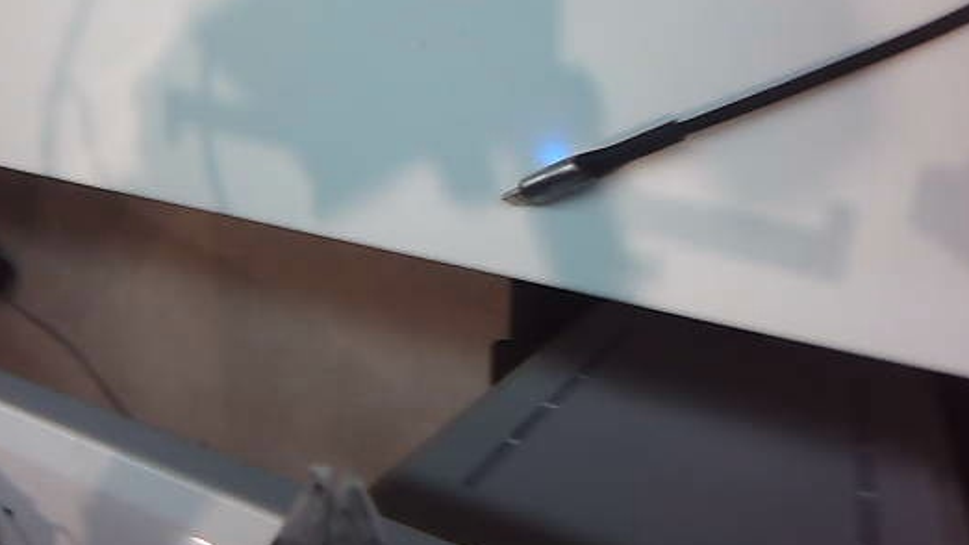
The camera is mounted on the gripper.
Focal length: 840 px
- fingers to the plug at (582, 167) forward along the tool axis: 12 cm
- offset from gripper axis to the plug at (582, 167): right by 5 cm, down by 3 cm
